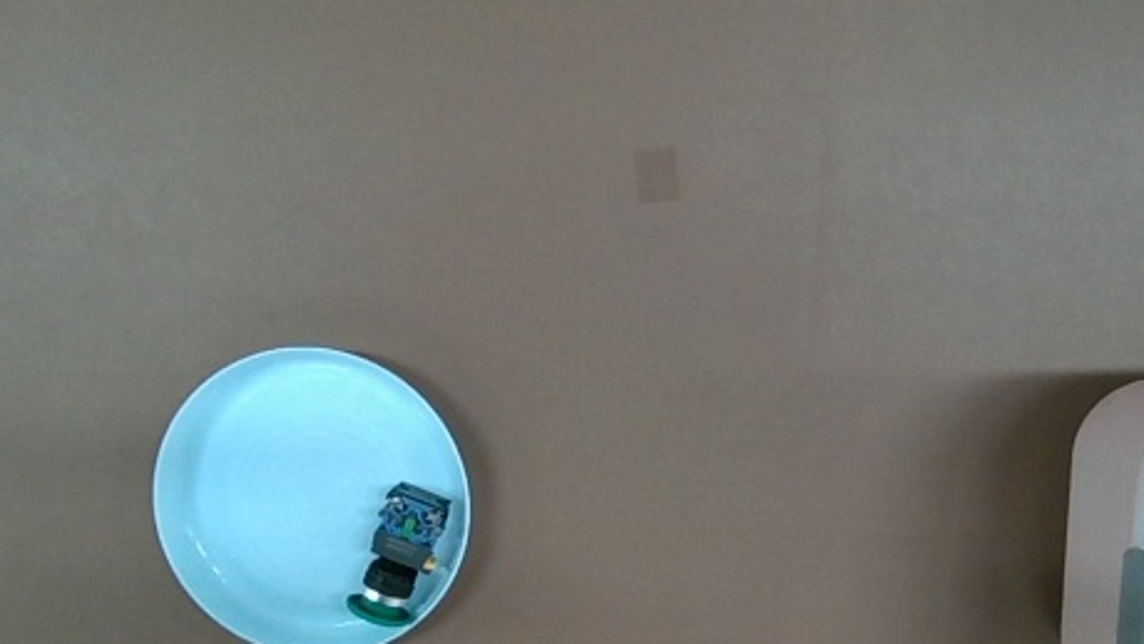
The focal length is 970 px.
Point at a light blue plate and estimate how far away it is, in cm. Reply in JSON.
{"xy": [282, 456], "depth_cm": 57.2}
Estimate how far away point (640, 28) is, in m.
0.53
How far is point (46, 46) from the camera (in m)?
0.54
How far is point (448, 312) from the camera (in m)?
0.56
